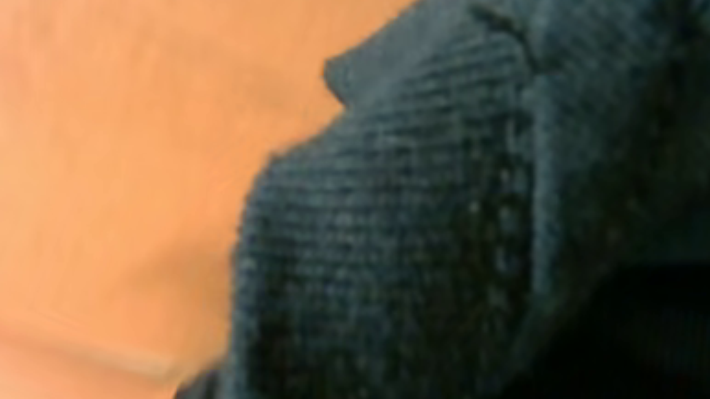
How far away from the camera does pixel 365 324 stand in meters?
0.063

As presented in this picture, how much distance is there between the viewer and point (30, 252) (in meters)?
0.566

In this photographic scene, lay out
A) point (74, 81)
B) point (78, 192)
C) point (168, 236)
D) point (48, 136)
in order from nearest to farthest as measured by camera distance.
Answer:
point (74, 81), point (48, 136), point (78, 192), point (168, 236)

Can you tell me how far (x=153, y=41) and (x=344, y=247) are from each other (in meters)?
0.282

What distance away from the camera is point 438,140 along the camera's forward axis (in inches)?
2.64

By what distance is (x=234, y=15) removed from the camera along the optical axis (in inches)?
11.61

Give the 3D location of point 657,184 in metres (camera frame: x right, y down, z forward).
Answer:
(0.032, -0.002, 0.066)

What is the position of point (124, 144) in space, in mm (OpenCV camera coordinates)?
(-156, -37, 392)

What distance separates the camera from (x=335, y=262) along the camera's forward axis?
6.5 centimetres

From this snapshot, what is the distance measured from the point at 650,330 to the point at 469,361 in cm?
2.9

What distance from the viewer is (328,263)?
0.065m

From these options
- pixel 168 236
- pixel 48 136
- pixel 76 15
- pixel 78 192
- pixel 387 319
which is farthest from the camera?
pixel 168 236

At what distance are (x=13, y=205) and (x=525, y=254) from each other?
0.507 meters

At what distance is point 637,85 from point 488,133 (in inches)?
0.63

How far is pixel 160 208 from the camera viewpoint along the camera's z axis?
0.469m

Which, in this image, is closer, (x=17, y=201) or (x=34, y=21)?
(x=34, y=21)

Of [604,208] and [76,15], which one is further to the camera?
[76,15]

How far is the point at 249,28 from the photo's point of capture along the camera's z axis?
0.992 feet

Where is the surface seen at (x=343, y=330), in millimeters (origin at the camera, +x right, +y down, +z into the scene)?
(-1, 14, 63)

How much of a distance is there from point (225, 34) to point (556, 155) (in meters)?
0.270

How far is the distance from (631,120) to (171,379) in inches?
44.48

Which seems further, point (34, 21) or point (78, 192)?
point (78, 192)

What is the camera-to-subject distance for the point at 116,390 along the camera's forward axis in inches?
40.69
